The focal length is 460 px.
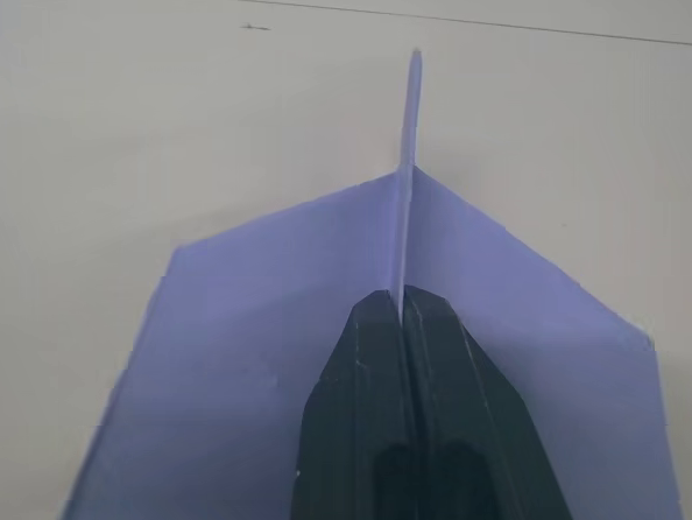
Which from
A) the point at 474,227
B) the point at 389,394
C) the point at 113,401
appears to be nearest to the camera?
the point at 389,394

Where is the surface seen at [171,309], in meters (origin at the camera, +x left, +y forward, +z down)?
(0.039, 0.105, 0.011)

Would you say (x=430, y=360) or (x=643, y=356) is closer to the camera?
(x=430, y=360)

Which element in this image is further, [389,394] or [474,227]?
[474,227]

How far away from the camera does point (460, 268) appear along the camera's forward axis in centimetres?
11.1

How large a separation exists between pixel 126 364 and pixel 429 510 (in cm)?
6.9

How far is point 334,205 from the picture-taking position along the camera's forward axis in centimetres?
12.3

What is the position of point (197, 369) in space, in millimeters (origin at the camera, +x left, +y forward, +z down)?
(31, 95, 22)

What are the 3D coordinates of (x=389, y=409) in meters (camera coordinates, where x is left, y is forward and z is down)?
(-0.006, 0.061, 0.020)

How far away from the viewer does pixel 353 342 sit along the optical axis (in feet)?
0.238

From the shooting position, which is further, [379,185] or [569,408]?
[379,185]

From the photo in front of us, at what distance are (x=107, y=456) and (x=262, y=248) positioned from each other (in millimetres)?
55

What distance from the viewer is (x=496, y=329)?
0.103 meters

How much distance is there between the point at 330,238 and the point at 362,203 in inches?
0.55

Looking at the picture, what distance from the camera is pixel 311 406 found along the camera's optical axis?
0.065 m

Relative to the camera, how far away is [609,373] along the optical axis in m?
0.097

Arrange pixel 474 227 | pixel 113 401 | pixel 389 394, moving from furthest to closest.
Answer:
pixel 474 227
pixel 113 401
pixel 389 394

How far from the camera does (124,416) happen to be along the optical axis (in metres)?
0.088

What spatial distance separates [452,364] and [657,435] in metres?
0.055

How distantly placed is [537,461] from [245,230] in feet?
0.287

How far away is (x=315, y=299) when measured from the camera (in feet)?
0.350

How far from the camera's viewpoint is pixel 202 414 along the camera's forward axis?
0.089 meters
